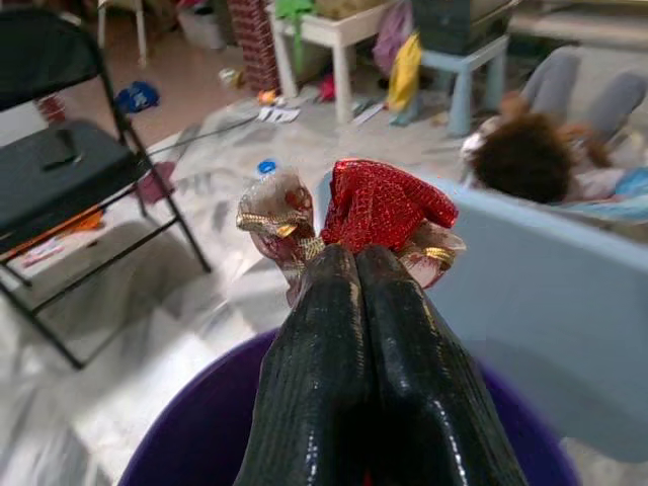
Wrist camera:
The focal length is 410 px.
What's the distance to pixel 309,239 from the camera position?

13.4 cm

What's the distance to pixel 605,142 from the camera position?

95.8 cm

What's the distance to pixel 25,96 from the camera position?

82.0 cm

